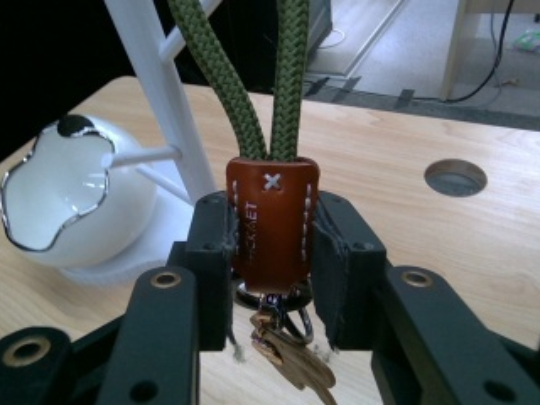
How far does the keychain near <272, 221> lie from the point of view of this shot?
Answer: 0.09 metres
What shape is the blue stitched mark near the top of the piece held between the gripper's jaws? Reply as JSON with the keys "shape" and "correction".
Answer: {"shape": "X", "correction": "The stitched mark is whitish, not blue."}
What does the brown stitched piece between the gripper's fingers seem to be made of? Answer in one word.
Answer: Leather
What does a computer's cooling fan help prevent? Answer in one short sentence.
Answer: It helps prevent the computer's parts from overheating.
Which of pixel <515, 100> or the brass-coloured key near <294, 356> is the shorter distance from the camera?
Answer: The brass-coloured key near <294, 356>
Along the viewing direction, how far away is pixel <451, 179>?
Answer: 0.35 metres
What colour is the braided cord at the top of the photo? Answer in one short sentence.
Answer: The braided cord is green.
